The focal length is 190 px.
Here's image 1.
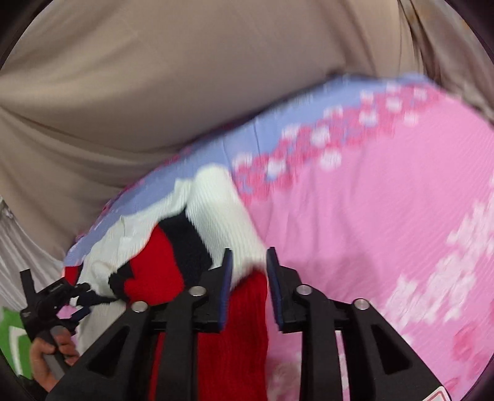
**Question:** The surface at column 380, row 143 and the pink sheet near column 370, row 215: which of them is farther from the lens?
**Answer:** The surface at column 380, row 143.

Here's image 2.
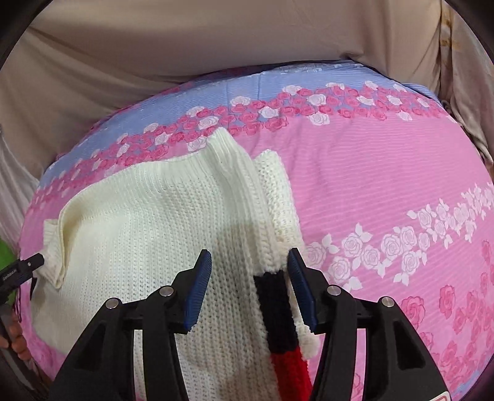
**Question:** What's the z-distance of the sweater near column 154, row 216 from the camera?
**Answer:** ~169 millimeters.

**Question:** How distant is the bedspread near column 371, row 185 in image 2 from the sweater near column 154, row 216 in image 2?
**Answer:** ~232 millimeters.

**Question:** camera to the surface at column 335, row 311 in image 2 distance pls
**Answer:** ~61 millimeters.

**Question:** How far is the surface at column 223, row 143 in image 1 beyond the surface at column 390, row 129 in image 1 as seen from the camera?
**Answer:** ~202 millimeters.

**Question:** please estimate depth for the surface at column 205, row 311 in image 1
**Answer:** ~72 millimeters.

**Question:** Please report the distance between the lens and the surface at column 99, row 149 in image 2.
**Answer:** ~357 millimeters.

